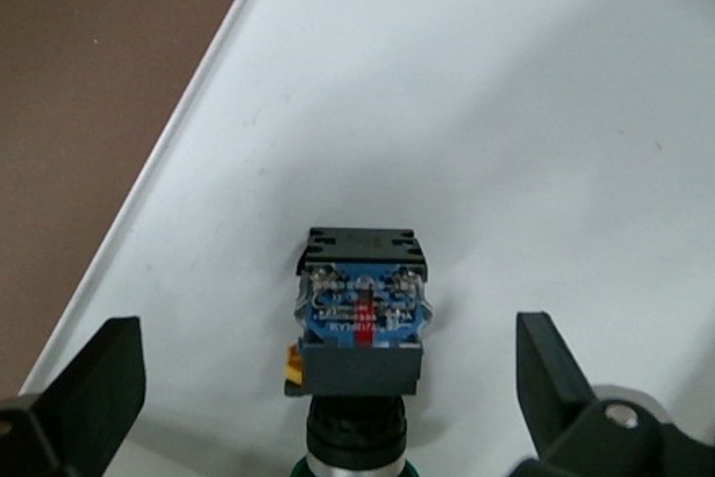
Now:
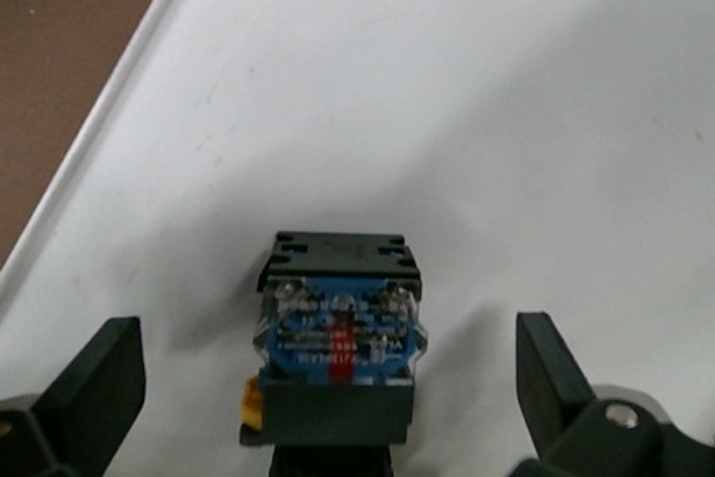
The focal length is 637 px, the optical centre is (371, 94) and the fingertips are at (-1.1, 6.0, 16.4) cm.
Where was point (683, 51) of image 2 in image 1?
[642, 73]
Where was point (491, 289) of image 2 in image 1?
[485, 268]
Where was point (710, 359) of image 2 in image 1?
[674, 332]
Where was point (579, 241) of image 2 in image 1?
[559, 231]
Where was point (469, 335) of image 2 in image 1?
[466, 303]
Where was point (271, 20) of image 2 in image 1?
[303, 56]
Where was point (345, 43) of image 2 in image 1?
[362, 73]
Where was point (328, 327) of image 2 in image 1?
[353, 302]
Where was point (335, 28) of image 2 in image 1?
[354, 62]
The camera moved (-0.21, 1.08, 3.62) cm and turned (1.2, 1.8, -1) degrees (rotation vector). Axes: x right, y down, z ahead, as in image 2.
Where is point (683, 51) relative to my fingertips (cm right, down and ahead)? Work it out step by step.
Same point in image 1: (642, 73)
Lens distortion: small
Without the rotation = (642, 73) rotated by (-1.2, -1.8, 1) degrees = (619, 91)
Disparity in x = 619 - 683 = -64 px
Pixels from centre = 619 - 371 = 248 px
Depth = (focal length · move right - pixels from centre · move ahead) / disparity = (637 · (-0.21) - 248 · 3.62) / (-64) = (-133.77 - 897.76) / (-64) = -1031.53 / (-64) = 16.1 cm
Right of the camera = (x - centre x) · depth / focal length = (683 - 371) · 16.1 / 637 = 7.9 cm
Down from the camera = (y - centre y) · depth / focal length = (51 - 94) · 16.1 / 637 = -1.1 cm
Offset = (right, down, depth) - fingertips = (7.9, -1.1, 16.1) - (-1.1, 6.0, 16.4) = (9.0, -7.1, -0.3) cm
Between the fingers? no
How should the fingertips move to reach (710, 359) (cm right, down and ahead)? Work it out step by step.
Same point in image 1: (674, 332)
Lens distortion: small
Without the rotation = (674, 332) rotated by (-1.2, -1.8, 1) degrees = (648, 349)
Disparity in x = 648 - 710 = -62 px
Pixels from centre = 648 - 371 = 277 px
Depth = (focal length · move right - pixels from centre · move ahead) / disparity = (637 · (-0.21) - 277 · 3.62) / (-62) = (-133.77 - 1002.74) / (-62) = -1136.51 / (-62) = 18.3 cm
Right of the camera ≈ 9.9 cm
Down from the camera ≈ 7.7 cm
Offset = (right, down, depth) - fingertips = (9.9, 7.7, 18.3) - (-1.1, 6.0, 16.4) = (11.0, 1.7, 1.9) cm
Between the fingers? no
